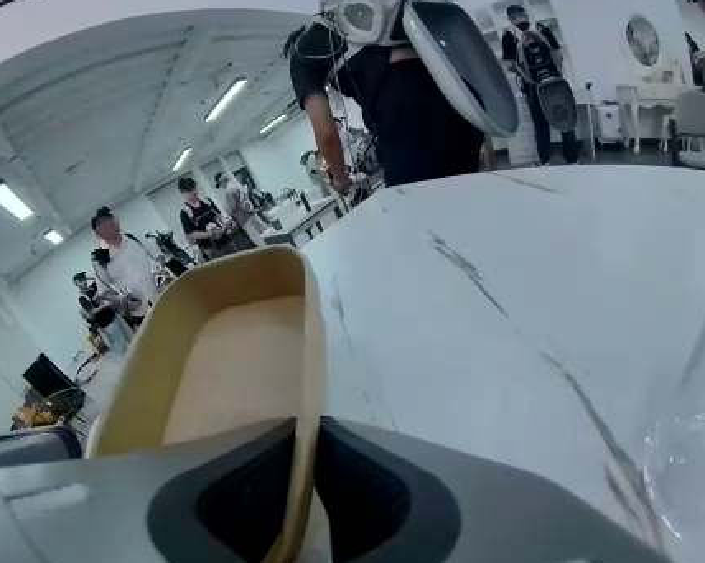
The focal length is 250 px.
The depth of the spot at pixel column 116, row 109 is 1839 mm.
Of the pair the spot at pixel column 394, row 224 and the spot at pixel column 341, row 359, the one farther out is the spot at pixel column 394, row 224.
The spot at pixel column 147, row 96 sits 2055 mm from the camera.
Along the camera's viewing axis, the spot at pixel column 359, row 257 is 320 mm out.
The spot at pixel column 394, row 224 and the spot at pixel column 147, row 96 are 3743 mm apart.
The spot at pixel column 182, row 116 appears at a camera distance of 3063 mm.
